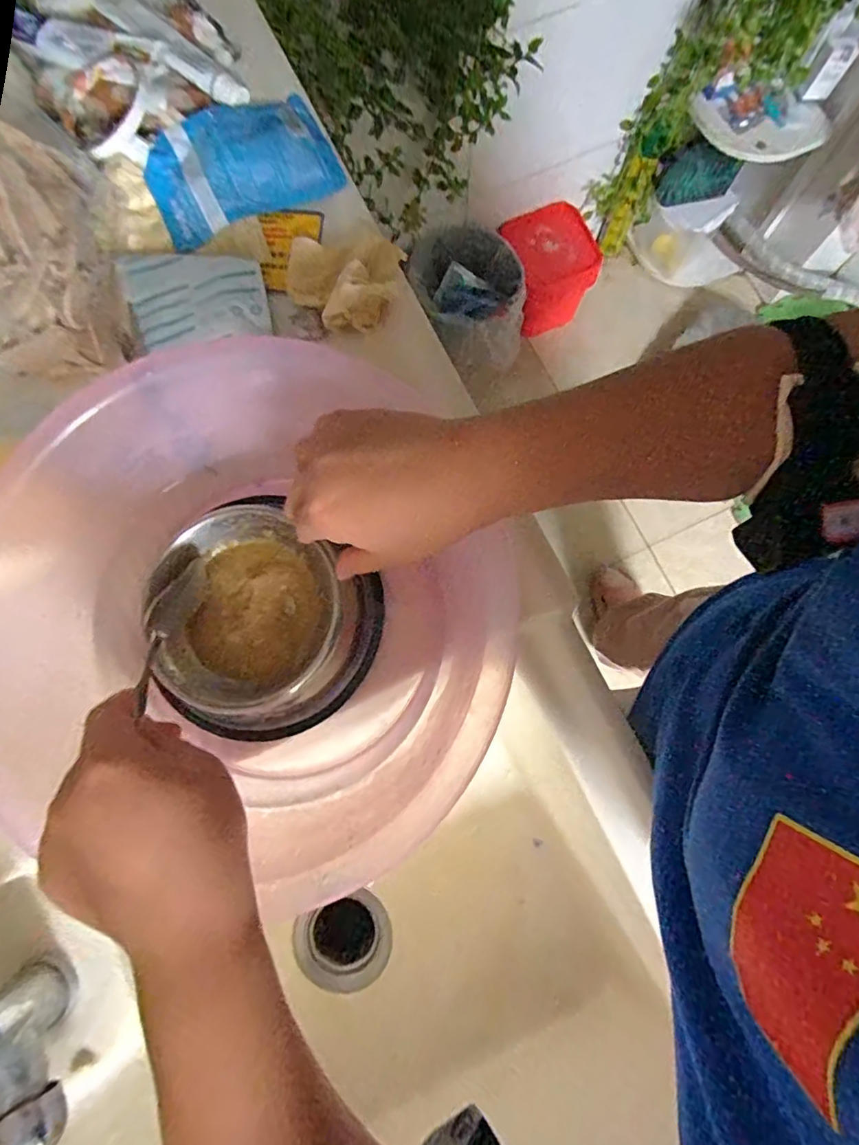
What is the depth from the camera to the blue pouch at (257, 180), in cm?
43.8
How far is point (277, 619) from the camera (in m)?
0.337
